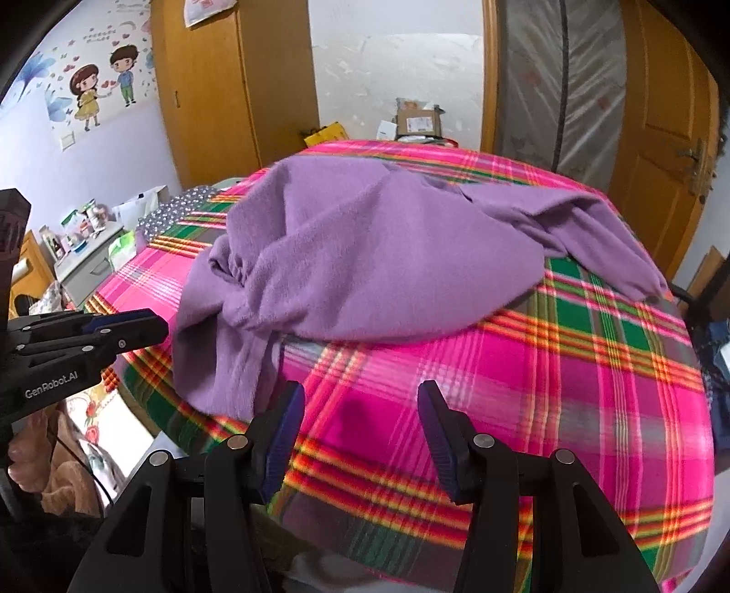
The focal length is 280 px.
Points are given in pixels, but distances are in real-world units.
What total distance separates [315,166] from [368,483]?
21.8cm

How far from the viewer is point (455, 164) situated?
48.7cm

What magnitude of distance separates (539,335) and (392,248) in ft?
0.405

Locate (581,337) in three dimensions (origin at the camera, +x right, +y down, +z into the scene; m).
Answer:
(0.169, 0.019, 0.169)

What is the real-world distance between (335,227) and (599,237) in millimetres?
253

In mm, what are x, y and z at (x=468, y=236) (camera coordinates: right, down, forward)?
(74, -54, 184)

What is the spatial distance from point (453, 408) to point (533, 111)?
69.67 inches

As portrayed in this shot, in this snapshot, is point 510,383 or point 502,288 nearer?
point 510,383

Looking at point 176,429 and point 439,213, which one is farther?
point 439,213

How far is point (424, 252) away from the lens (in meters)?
0.172

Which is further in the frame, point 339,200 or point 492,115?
point 492,115

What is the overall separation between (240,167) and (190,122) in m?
0.406

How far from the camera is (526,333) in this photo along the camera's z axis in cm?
17.8

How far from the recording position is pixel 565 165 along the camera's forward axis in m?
1.188

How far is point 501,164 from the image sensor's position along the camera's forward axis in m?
0.509

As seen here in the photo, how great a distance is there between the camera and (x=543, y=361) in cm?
15.9

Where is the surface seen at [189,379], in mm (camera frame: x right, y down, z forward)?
(-104, 40, 141)

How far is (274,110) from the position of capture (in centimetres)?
108.7

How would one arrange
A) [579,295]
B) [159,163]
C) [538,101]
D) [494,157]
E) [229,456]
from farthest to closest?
[159,163]
[538,101]
[494,157]
[579,295]
[229,456]

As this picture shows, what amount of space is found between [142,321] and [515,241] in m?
0.267

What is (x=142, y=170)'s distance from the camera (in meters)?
1.178

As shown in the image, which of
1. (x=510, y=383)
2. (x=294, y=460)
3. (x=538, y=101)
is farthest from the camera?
(x=538, y=101)

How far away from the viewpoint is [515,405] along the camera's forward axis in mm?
141
